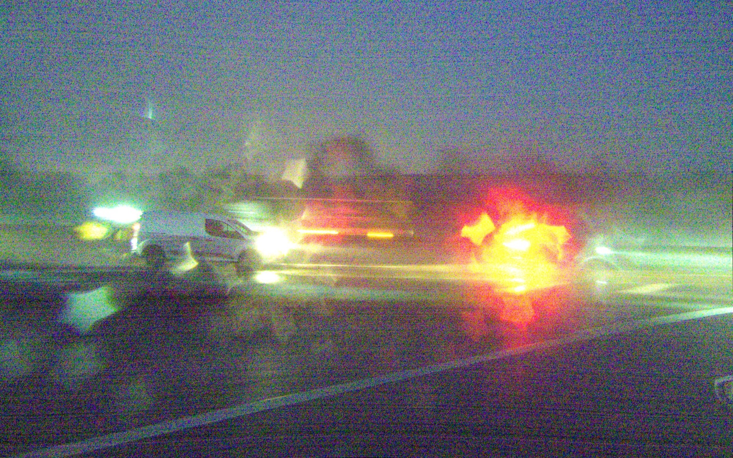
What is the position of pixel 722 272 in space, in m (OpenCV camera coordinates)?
(15.22, 1.67, 16.20)

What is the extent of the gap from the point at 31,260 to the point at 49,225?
23144 mm

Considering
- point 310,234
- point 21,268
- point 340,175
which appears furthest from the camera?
point 340,175

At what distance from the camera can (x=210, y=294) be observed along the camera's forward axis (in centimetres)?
706

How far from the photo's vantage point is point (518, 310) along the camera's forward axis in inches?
263

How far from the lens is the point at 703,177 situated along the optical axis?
5446cm

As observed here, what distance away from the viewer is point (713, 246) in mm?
27859

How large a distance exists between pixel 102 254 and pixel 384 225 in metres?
26.3

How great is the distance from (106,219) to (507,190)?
60.4 metres

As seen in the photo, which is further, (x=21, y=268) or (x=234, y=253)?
(x=234, y=253)

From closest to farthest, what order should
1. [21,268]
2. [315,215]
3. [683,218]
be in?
[21,268] < [315,215] < [683,218]

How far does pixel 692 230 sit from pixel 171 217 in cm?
6997

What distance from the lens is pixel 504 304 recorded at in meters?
7.10

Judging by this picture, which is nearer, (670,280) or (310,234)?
(670,280)

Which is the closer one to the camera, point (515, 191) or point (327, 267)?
point (327, 267)

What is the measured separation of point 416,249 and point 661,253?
16.9m

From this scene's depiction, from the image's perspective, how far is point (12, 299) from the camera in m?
6.49

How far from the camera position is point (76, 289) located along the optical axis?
23.3 ft

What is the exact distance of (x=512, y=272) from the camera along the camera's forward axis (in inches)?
509

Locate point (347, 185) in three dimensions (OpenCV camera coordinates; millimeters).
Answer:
(-4574, -9125, 77541)

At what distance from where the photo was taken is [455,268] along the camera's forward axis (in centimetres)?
1373

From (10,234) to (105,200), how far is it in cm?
1705

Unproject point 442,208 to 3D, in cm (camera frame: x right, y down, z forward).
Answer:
(1193, -368, 6107)
